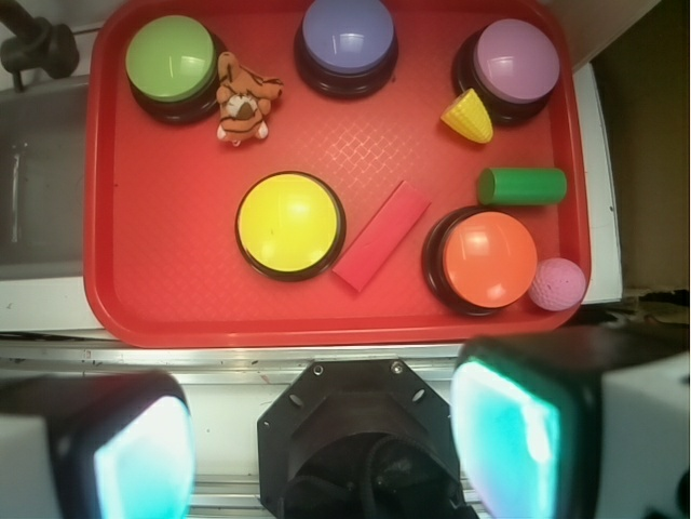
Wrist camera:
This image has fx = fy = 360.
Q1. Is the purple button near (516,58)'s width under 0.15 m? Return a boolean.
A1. true

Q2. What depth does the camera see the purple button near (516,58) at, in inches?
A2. 10.4 in

